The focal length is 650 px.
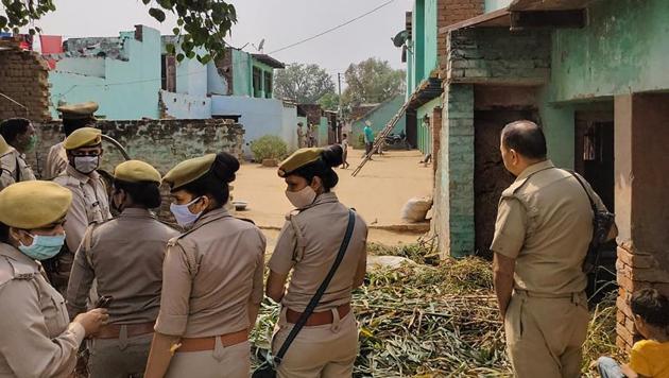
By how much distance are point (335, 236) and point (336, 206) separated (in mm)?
154

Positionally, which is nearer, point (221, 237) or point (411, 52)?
point (221, 237)

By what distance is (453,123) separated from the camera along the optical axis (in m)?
6.78

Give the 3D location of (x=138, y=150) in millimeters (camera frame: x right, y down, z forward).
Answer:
(-3205, -634, 10703)

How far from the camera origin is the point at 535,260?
3.23 m

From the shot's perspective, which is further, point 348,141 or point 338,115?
point 338,115

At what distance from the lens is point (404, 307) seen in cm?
537

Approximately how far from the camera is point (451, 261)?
673 centimetres

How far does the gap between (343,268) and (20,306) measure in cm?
145

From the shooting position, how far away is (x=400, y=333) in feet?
16.3

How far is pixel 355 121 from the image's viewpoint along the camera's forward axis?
149ft

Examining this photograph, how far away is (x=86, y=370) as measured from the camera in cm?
411

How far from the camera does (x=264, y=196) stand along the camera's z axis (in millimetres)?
17531

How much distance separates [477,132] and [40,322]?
562 centimetres

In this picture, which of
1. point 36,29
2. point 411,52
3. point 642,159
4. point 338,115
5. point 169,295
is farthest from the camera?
point 338,115

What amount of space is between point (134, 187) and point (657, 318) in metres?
2.48

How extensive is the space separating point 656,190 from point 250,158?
26.6 m

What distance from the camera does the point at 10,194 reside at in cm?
219

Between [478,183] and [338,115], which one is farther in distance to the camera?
[338,115]

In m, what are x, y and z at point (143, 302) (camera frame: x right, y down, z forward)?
(-0.87, 0.51, 2.98)

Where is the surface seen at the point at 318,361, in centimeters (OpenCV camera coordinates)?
(-8, 79, 301)

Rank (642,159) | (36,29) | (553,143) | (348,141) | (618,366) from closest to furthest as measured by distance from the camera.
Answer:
1. (618,366)
2. (642,159)
3. (36,29)
4. (553,143)
5. (348,141)

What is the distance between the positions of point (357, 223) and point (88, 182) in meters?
1.96
